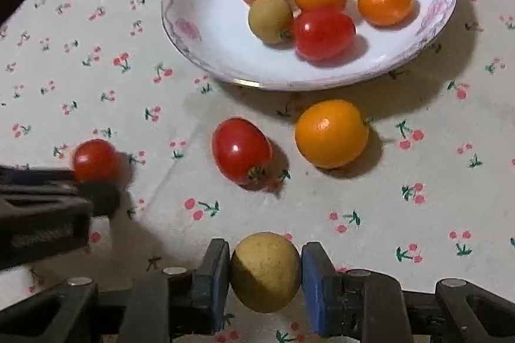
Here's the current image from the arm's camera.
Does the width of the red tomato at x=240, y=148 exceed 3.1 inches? No
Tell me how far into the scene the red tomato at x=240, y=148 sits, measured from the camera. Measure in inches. 8.4 inches
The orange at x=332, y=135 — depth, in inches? 8.0 inches
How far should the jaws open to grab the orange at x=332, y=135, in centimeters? 3.4 centimeters
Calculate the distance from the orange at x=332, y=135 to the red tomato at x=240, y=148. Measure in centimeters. 4.5 centimeters
